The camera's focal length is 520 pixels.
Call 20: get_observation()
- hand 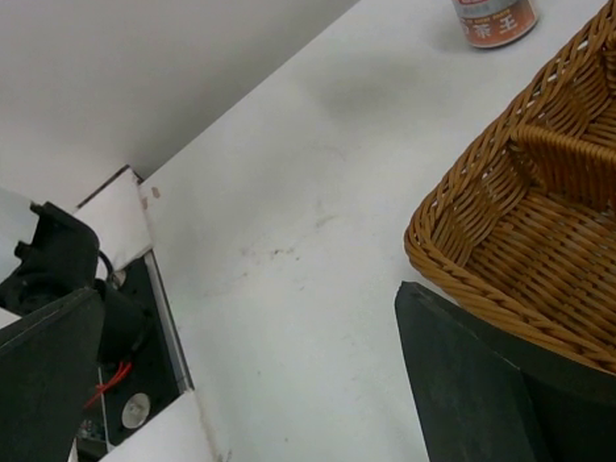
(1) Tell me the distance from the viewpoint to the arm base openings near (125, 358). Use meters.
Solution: About 0.454 m from the camera.
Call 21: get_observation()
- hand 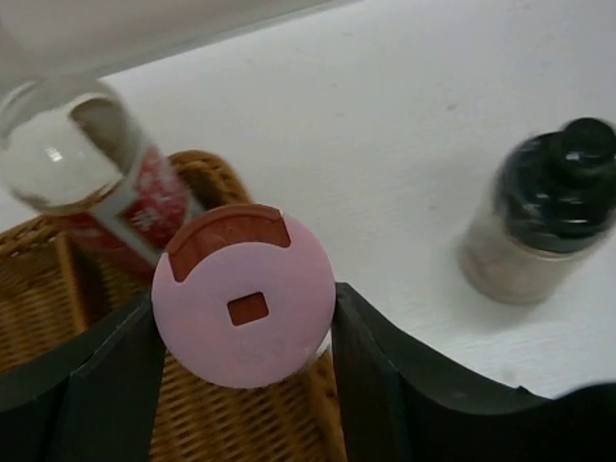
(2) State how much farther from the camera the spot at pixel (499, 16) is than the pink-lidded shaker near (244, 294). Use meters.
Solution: It's 0.317 m farther away.
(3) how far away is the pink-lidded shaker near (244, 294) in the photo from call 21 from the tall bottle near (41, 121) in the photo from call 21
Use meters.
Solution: Just about 0.123 m.
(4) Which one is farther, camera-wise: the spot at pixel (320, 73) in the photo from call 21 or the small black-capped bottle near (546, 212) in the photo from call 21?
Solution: The more distant is the spot at pixel (320, 73) in the photo from call 21.
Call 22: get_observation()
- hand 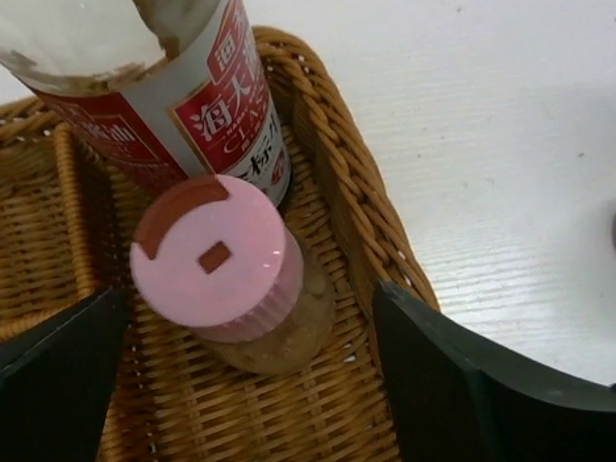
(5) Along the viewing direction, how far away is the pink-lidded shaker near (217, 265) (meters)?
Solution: The camera is 0.148 m from the pink-lidded shaker near (217, 265).
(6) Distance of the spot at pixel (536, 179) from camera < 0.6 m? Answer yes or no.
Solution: yes
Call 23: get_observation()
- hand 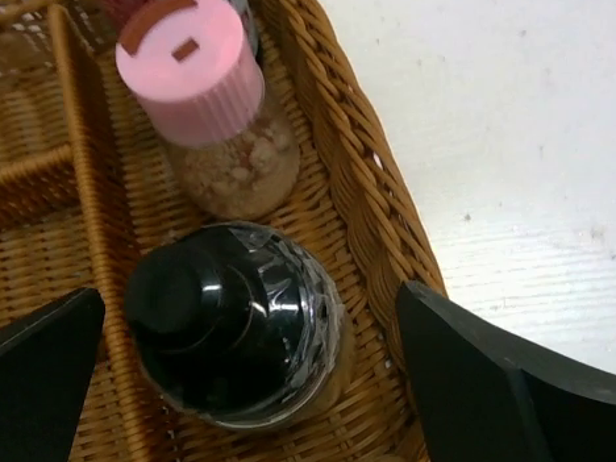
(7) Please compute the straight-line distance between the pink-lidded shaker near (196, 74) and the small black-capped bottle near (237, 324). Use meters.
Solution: Close to 0.095 m.
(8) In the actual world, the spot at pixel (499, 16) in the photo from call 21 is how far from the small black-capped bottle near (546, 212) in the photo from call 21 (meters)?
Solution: They're about 0.271 m apart.
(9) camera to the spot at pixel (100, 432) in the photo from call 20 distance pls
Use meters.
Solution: 0.422 m, roughly.
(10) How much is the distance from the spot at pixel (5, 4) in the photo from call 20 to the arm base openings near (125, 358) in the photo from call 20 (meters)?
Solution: It comes to 0.411 m.
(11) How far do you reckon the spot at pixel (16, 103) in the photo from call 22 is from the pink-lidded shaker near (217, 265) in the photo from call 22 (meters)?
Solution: About 0.157 m apart.
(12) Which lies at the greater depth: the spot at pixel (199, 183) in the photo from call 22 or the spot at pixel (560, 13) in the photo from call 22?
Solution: The spot at pixel (560, 13) in the photo from call 22 sits farther back.
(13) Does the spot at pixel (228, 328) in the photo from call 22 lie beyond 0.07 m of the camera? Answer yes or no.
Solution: yes
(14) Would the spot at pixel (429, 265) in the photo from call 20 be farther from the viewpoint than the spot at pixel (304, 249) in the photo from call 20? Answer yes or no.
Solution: no
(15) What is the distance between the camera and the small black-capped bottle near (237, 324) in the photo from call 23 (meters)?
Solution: I'd say 0.118 m.
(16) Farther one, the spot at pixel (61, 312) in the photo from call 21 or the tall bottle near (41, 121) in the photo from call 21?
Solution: The spot at pixel (61, 312) in the photo from call 21 is the farther one.
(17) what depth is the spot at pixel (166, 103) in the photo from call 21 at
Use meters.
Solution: The camera is 0.450 m from the spot at pixel (166, 103) in the photo from call 21.
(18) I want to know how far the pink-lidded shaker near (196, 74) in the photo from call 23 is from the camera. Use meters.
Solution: 0.173 m or so.
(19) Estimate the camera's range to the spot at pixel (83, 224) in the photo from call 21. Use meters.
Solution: The camera is 0.226 m from the spot at pixel (83, 224) in the photo from call 21.
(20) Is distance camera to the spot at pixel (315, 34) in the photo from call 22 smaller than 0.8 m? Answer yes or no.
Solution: yes
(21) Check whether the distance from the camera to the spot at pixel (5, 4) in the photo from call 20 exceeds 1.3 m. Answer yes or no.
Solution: no
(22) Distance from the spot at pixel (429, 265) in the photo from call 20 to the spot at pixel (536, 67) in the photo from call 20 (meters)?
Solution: They're about 0.237 m apart.
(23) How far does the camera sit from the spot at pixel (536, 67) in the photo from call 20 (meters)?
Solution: Approximately 0.427 m.
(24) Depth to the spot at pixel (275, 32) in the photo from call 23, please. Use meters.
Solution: It's roughly 0.286 m from the lens.
